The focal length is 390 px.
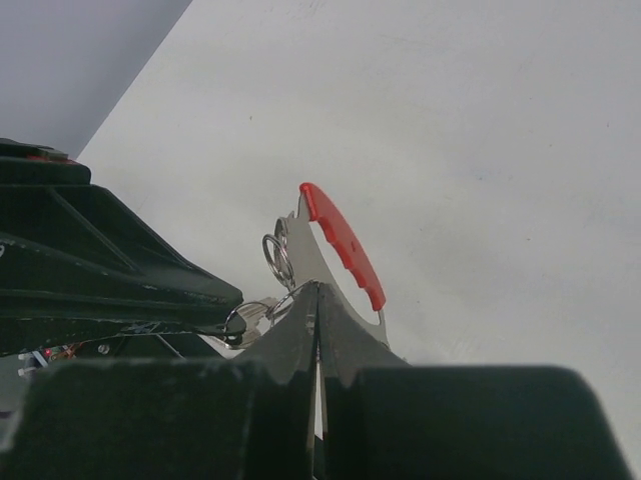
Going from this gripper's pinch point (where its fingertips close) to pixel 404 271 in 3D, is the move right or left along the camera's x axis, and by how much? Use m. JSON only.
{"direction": "right", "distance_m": 0.083}

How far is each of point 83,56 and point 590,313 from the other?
83.4 centimetres

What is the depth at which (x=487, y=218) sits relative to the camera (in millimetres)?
376

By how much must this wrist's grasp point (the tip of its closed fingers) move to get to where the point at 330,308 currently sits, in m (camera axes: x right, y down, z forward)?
(0.004, 0.001, -0.034)

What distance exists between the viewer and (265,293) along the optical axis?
0.438m

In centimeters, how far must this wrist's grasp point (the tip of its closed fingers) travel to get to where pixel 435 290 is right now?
24.8

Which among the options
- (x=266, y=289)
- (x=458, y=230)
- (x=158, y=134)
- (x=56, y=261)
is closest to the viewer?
(x=56, y=261)

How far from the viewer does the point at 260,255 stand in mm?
458

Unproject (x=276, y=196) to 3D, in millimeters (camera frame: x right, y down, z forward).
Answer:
(-55, -60, 479)

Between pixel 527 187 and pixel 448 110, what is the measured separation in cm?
12.6

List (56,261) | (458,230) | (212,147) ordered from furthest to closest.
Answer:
1. (212,147)
2. (458,230)
3. (56,261)

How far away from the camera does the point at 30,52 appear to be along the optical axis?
622 mm

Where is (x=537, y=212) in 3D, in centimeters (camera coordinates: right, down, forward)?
(20.1, -3.0, 36.1)

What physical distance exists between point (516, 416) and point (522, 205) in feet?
1.257

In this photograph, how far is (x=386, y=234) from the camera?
1.342 ft

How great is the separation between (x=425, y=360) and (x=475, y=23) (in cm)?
39.5

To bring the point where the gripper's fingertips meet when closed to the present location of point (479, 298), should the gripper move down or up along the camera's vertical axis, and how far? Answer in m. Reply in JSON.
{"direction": "down", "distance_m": 0.031}

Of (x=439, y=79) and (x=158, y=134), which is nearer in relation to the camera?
(x=439, y=79)

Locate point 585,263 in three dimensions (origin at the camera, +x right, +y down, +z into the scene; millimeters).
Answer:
(227, 16, 332)

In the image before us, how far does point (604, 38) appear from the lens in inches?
15.56

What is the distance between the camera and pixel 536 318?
33.2 cm

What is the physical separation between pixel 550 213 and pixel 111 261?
36.3 cm

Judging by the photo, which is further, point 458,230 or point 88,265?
point 458,230

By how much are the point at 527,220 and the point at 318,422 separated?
0.331m

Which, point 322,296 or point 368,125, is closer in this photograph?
point 322,296

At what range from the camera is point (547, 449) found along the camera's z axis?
0.098 feet

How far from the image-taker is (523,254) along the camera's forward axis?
0.353 meters
